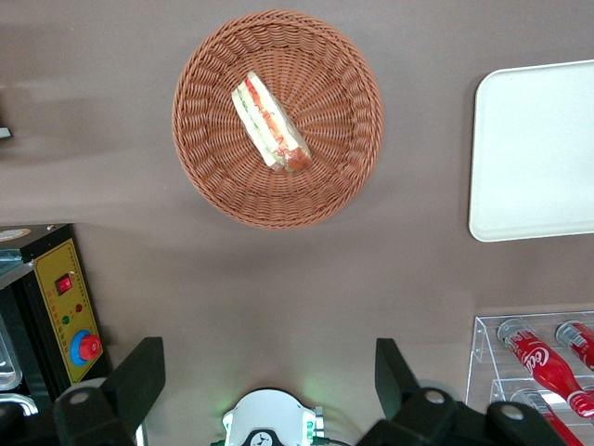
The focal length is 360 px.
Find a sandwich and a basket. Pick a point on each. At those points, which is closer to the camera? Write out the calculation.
Sandwich: at (269, 123), depth ≈ 45.1 cm
Basket: at (213, 158), depth ≈ 55.4 cm
Depths: 45.1 < 55.4
Answer: sandwich
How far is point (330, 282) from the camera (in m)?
0.64
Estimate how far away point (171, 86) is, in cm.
53.4
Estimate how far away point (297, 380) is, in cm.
70.8
